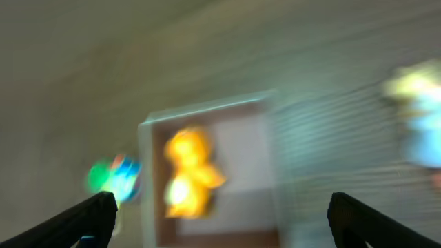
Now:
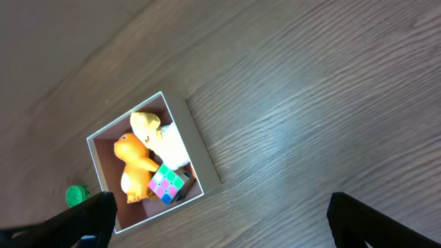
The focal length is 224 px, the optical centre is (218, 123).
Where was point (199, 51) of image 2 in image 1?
[305, 58]
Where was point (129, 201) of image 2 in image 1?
[169, 215]
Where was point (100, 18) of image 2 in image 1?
out of view
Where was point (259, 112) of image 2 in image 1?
[367, 159]
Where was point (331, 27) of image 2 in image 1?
out of view
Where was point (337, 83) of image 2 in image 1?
out of view
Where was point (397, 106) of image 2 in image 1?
out of view
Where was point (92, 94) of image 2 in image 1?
[151, 65]
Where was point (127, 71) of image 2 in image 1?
[203, 53]
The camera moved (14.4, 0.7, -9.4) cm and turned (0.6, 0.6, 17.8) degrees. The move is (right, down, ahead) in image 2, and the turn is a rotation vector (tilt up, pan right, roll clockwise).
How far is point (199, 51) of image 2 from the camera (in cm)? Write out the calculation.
Match in image 1: (305, 58)
Lens distortion: small
With the camera's turn undone = (305, 58) rotated by (-0.6, -0.6, -17.8) degrees = (279, 38)
Shift in x = 279 - 199 = 80 px
Pixels from centre = 279 - 218 = 61 px
Depth = (focal length * move right - pixels from centre * move ahead) / shift = (224 * 14.4 - 61 * (-9.4)) / 80 = (3225.6 - (-573.4)) / 80 = 3799 / 80 = 47.5 cm
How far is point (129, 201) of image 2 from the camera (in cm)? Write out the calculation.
Match in image 1: (169, 215)
Lens distortion: small
With the camera's turn undone = (169, 215) rotated by (-0.6, -0.6, -17.8) degrees = (197, 229)
Shift in x = 197 - 129 = 68 px
Pixels from centre = 197 - 218 = -21 px
Depth = (focal length * move right - pixels from centre * move ahead) / shift = (224 * 14.4 - (-21) * (-9.4)) / 68 = (3225.6 - 197.4) / 68 = 3028.2 / 68 = 44.5 cm
